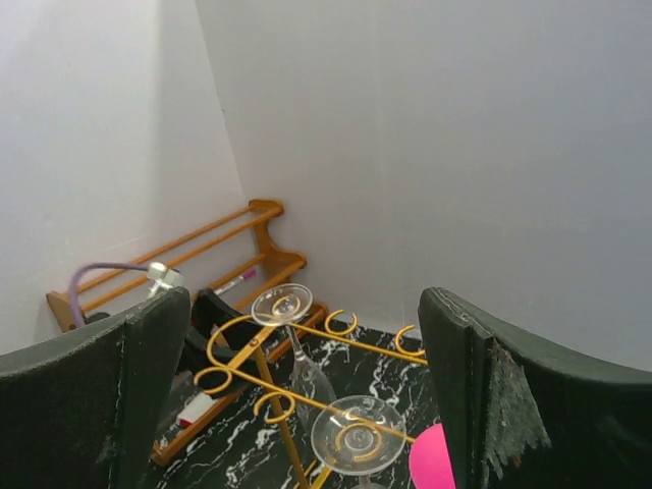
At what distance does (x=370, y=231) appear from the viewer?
0.861 meters

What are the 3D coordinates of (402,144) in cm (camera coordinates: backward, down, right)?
(-74.0, -19.3, 14.1)

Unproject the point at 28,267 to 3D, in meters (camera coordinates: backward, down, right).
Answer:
(-0.635, 0.031, -0.479)

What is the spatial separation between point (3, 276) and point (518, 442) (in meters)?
0.755

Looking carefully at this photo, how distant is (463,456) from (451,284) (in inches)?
28.85

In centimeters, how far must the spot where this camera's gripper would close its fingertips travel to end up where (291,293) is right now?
31.7

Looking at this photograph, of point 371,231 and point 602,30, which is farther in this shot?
point 371,231

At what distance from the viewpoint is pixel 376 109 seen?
2.418ft

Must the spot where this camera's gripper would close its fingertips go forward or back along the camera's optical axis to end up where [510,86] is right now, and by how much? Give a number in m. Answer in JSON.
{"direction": "forward", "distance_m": 0.460}

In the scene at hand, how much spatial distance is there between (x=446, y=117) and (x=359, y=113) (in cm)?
16.6

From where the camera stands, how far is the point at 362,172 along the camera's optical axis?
81.0 centimetres

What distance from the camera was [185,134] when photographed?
0.841 metres

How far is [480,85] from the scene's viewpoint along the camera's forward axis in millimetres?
631

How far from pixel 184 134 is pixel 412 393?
2.267 feet

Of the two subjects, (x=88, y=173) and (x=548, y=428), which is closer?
(x=548, y=428)

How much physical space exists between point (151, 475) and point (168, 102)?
68.7 cm

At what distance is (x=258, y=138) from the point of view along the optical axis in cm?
90.1

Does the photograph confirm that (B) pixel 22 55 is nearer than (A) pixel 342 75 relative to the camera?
Yes

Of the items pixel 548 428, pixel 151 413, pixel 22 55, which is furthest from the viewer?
pixel 22 55

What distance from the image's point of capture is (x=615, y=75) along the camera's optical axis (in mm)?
540

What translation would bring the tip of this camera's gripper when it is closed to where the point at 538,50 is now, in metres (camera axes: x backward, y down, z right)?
(-0.423, -0.303, 0.314)

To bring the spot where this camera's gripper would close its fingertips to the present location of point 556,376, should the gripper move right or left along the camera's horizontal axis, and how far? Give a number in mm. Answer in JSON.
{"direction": "right", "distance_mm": 47}

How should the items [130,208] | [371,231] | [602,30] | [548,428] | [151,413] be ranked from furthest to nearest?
[371,231] → [130,208] → [602,30] → [151,413] → [548,428]

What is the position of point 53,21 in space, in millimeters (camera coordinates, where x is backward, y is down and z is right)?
(-622, -355, -429)

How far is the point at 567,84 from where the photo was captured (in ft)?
1.875

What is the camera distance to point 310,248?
3.184 feet

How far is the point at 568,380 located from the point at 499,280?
746 millimetres
